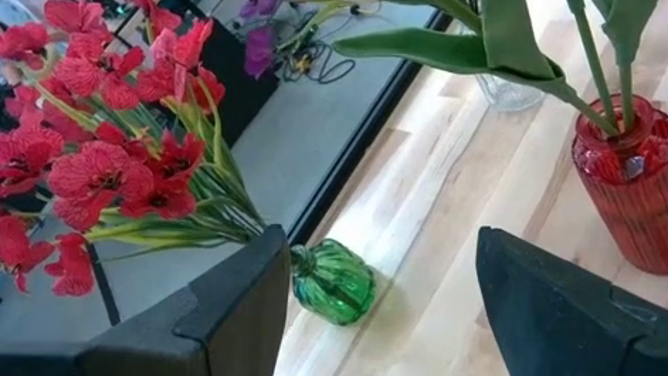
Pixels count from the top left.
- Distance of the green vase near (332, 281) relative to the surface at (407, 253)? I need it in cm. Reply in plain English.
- I'd say 7.7 cm.
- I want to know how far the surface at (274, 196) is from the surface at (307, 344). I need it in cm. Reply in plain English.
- Straight line: 183.3 cm.
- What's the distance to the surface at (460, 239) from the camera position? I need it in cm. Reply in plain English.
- 40.6 cm or so.
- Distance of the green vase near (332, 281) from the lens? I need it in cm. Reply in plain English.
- Approximately 41.4 cm.
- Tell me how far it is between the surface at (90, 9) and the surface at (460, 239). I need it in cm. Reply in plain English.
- Around 32.4 cm.
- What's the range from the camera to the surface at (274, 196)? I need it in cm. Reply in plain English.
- The camera is 226.5 cm from the surface at (274, 196).
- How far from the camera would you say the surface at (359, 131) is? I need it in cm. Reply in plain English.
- Roughly 56.4 cm.
